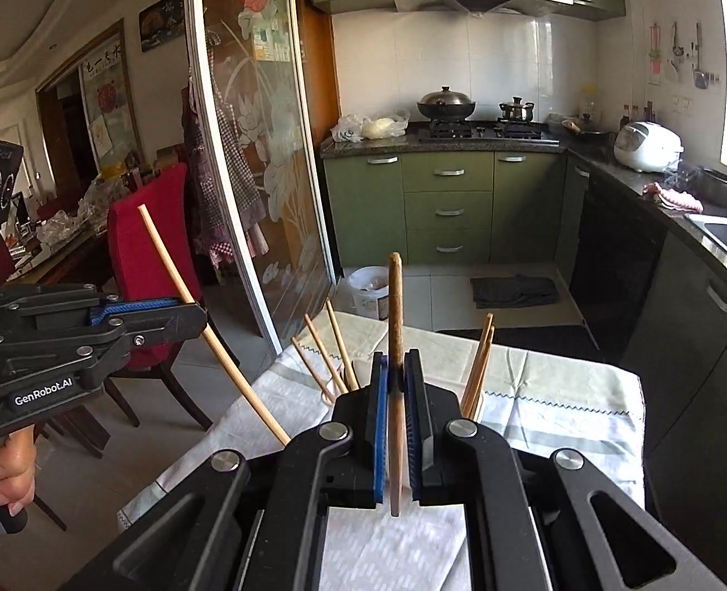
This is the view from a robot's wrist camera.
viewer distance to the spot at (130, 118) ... 212.1 centimetres
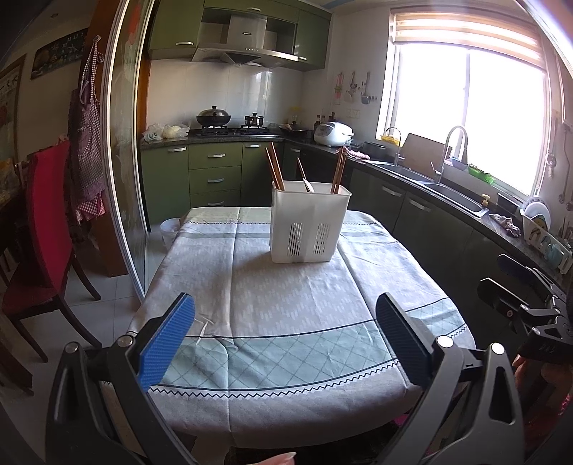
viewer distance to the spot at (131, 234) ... 104.0 centimetres
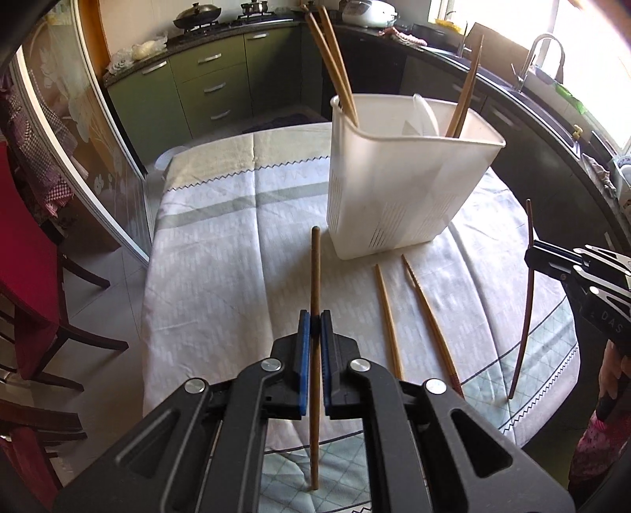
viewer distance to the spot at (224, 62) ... 104.5 centimetres
